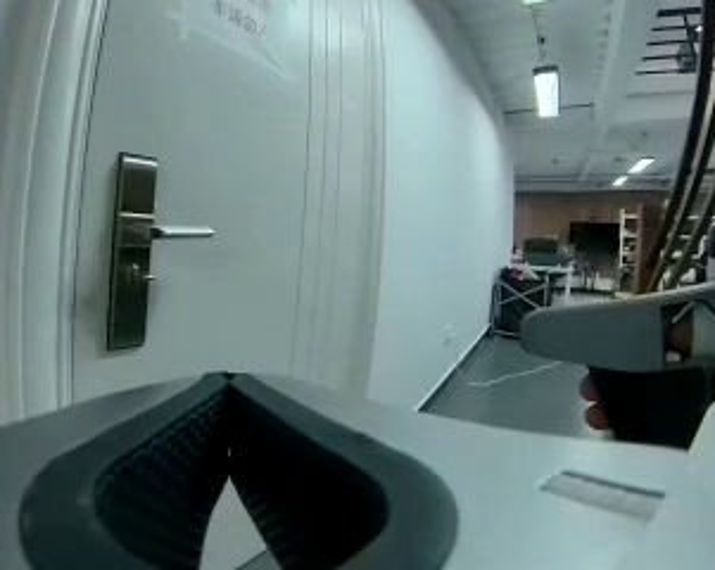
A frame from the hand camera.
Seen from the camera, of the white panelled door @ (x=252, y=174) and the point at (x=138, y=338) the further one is the white panelled door @ (x=252, y=174).
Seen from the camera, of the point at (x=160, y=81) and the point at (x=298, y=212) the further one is the point at (x=298, y=212).
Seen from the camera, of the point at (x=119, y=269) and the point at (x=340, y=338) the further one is the point at (x=340, y=338).
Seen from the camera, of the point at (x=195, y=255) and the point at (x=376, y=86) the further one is the point at (x=376, y=86).
